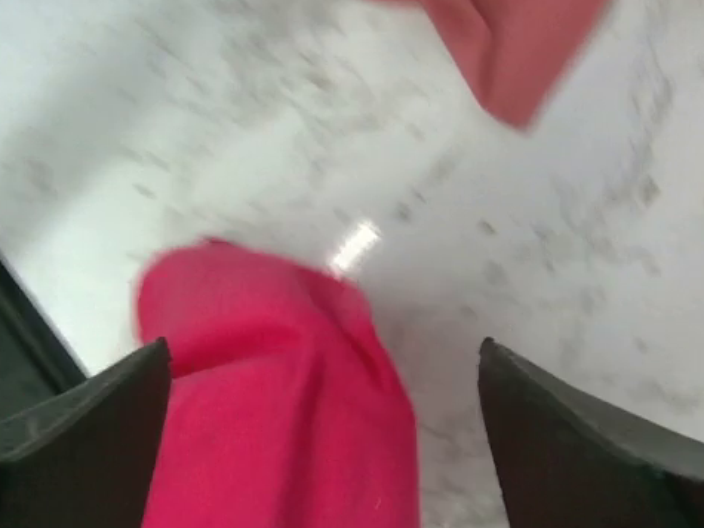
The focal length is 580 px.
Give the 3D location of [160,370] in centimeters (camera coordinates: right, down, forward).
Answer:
(-4.7, 2.6, 14.0)

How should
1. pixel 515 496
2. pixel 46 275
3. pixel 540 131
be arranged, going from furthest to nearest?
pixel 46 275 → pixel 540 131 → pixel 515 496

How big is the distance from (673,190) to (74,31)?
50.0 centimetres

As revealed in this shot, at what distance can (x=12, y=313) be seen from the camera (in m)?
0.497

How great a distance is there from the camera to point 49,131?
508 mm

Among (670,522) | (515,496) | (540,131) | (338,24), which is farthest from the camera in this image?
(338,24)

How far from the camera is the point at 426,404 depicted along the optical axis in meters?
0.389

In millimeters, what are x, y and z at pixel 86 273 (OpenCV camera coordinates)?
(-223, 8, 478)

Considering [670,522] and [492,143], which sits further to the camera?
[492,143]

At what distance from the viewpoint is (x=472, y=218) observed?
397 millimetres

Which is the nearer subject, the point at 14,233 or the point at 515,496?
the point at 515,496

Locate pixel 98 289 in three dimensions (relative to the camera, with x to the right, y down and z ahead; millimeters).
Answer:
(-211, 22, 472)

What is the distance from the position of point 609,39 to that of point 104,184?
0.399 metres

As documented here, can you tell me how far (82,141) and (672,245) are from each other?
462 millimetres

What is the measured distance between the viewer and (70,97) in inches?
19.92

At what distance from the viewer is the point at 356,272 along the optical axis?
41.4cm

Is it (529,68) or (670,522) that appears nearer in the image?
(670,522)

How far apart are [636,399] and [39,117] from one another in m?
0.528

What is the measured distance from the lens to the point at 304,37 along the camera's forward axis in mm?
450

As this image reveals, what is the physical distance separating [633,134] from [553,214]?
0.230 ft

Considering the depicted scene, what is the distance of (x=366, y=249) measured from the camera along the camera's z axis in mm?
414

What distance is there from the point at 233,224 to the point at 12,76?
27.9 cm

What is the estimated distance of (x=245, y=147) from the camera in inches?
17.76
